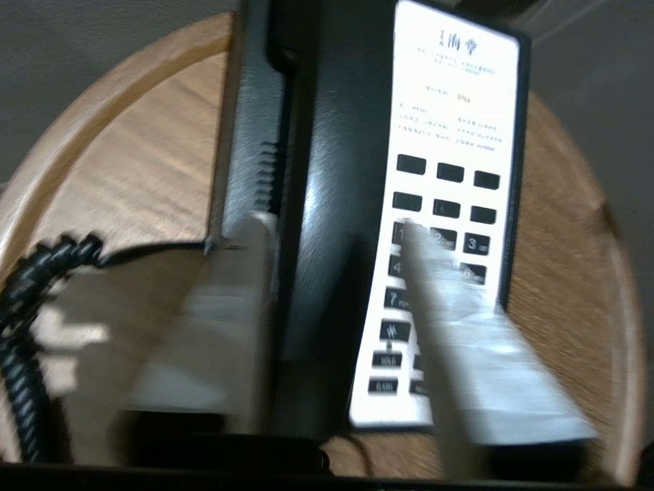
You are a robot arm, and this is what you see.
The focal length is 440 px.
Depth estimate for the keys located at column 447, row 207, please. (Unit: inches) 8.8
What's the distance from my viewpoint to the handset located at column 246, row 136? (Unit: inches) 7.2
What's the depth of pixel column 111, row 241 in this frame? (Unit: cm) 20.0
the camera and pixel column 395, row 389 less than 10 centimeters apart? no
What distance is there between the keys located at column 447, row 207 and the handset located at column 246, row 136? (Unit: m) 0.104
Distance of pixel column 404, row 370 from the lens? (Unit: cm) 22.5
